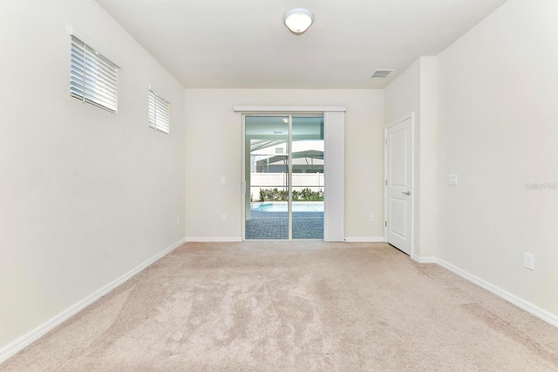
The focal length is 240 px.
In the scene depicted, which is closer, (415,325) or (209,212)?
(415,325)

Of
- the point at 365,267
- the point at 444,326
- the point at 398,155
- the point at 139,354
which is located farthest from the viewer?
the point at 398,155

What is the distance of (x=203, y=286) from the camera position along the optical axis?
2.42 m

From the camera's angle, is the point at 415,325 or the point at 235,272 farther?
the point at 235,272

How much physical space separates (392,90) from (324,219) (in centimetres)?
242

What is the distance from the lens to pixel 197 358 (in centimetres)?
144

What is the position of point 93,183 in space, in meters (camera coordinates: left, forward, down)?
(1.67, 2.13, -0.02)

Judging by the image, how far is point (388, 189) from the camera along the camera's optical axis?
4016 millimetres

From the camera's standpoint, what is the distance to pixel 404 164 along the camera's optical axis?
3.51 metres

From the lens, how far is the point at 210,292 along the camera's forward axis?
7.55 feet

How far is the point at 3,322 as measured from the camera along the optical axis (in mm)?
1416

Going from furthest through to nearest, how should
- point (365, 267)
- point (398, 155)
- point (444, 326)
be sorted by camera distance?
point (398, 155)
point (365, 267)
point (444, 326)

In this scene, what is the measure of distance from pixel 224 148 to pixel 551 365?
418 centimetres

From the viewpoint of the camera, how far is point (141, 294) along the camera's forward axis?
2.24m

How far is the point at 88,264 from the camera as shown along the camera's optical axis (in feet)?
6.77

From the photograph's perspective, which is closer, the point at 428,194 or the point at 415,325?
the point at 415,325

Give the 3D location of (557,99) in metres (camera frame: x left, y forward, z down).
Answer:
(-2.10, 1.78, -0.65)

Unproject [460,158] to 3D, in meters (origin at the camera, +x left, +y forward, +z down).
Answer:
(-2.08, 2.70, -0.31)

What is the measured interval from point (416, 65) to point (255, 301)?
354 cm

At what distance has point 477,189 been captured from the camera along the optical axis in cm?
248

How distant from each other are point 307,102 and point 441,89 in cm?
198

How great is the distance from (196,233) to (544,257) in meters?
4.28

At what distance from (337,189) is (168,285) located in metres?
2.95
